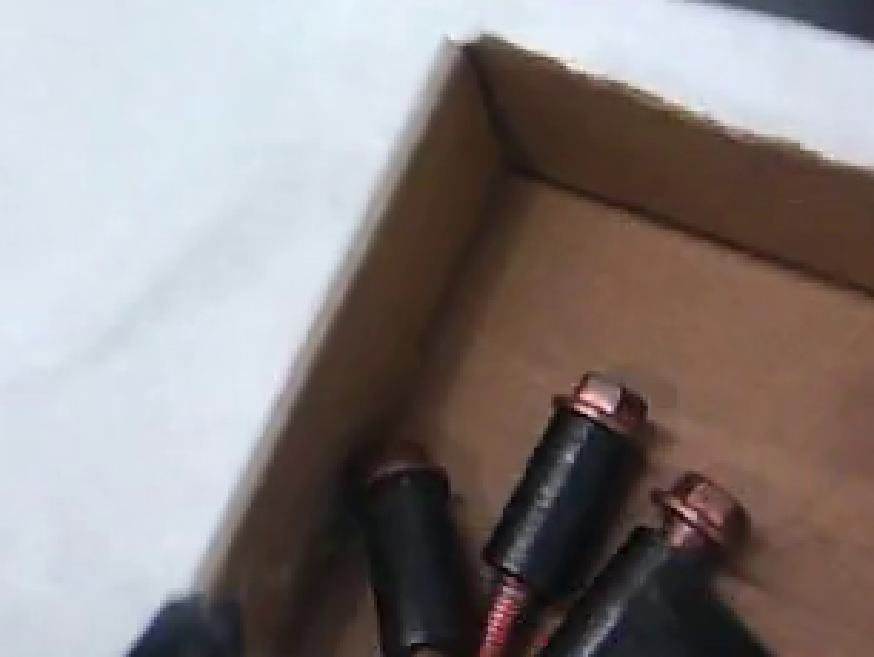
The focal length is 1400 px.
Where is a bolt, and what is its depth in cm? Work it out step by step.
Position in the image: (566, 495)
Opposite edges: (494, 527), (584, 570)
Span in pixels = sqrt((584 - 494)^2 + (570 - 527)^2) = 100 px
True span: about 2.2 cm
Depth = focal length * true span / span in pixels = 1400 * 2.2 / 100 = 30.8 cm
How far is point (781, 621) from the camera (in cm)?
30.8
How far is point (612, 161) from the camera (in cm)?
32.8
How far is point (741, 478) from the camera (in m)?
0.322
